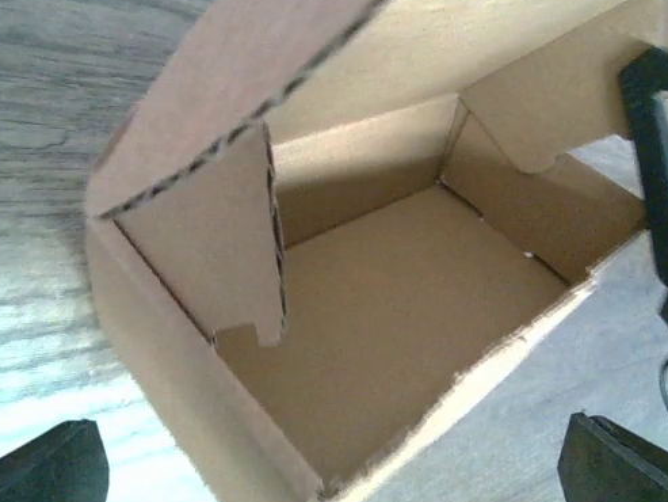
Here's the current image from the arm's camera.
What depth would a depth sensor at the camera report for pixel x=354, y=164? (in m) Tell me briefly.
Depth: 0.213 meters.
If I'm looking through this camera, how far away is pixel x=53, y=15? (in m) Answer in a sentence.
That's 0.159 meters.
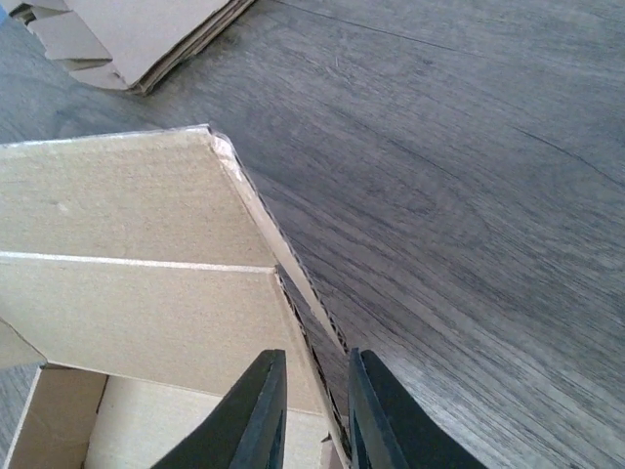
What depth would a depth sensor at the camera report for pixel x=261, y=223? (in m) Tell me briefly.
Depth: 0.095 meters.
If I'm looking through this camera, how far away is pixel x=373, y=271? (in m) Answer in a sentence.
That's 0.229 meters.
